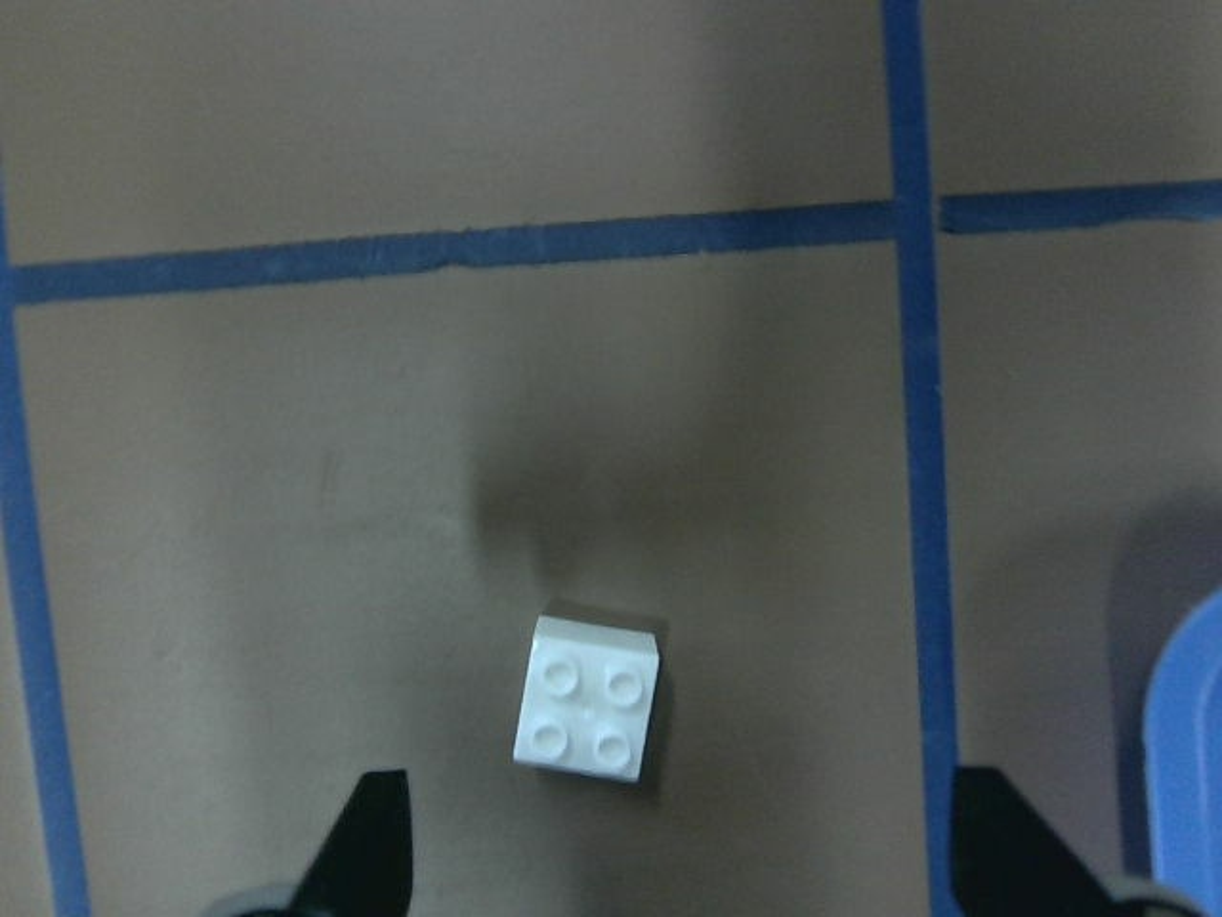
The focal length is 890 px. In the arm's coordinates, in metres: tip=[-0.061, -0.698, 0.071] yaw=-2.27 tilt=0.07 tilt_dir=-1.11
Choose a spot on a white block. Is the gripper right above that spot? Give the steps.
White block: at (592, 673)
Going straight down, the gripper lands at: (661, 682)
Offset right in the image: about -0.017 m
Offset up in the image: about 0.003 m
Image right, in the arm's axes = (cos(yaw), sin(yaw)) = (cos(-2.27), sin(-2.27)) = (-0.644, -0.765)
Image up, in the arm's axes = (-sin(yaw), cos(yaw)) = (0.765, -0.644)
Move = offset right * image right + offset up * image up = -0.017 * (-0.644, -0.765) + 0.003 * (0.765, -0.644) = (0.013, 0.011) m
Target = tip + move = (-0.061, -0.698) + (0.013, 0.011) = (-0.048, -0.687) m
Distance to move = sqrt(0.013^2 + 0.011^2) = 0.017 m
Lined up (within 0.02 m)? 0.017 < 0.02, so yes
